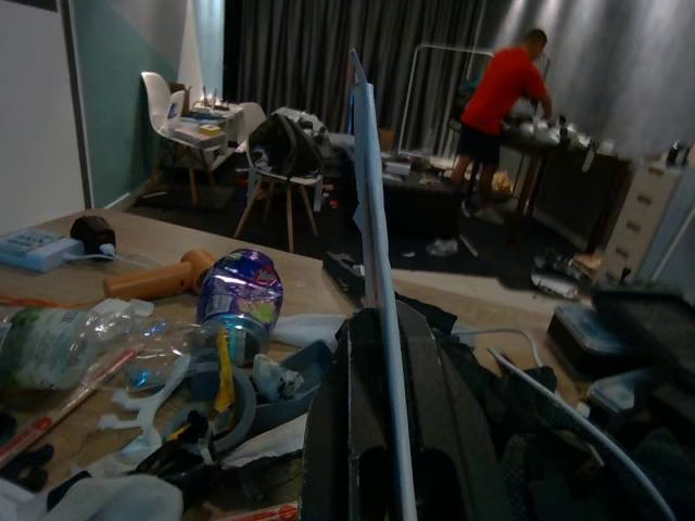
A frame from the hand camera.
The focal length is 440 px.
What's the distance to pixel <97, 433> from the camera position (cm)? 30.9
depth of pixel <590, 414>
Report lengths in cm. 36.6
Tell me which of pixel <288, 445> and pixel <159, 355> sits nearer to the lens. pixel <288, 445>
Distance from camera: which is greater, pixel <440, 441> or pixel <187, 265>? pixel <187, 265>
